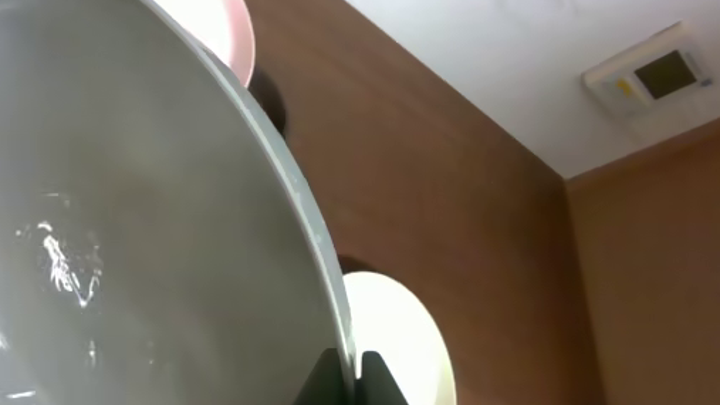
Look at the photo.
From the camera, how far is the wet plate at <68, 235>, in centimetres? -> About 11.3 centimetres
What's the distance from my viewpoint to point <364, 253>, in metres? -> About 0.430 metres
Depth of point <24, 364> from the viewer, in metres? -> About 0.125 metres
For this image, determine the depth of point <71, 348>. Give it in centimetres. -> About 12.1 centimetres
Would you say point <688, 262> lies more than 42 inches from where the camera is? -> No
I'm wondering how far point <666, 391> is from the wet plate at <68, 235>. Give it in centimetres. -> About 76.5 centimetres
